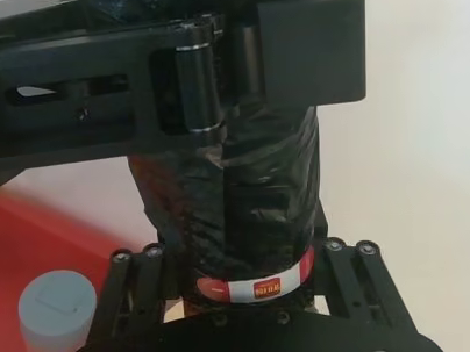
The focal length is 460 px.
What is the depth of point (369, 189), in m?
0.281
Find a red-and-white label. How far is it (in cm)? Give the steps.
Position in the image: (250, 287)
Endpoints: (205, 298), (312, 266)
Apparent span = √((312 - 205)² + (298 - 266)²) = 112 px
True span ≈ 3.4 cm
Depth = focal length · true span / apparent span = 460 · 3.4 / 112 = 14.0 cm
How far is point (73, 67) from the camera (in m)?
0.079
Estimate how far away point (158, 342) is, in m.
0.112
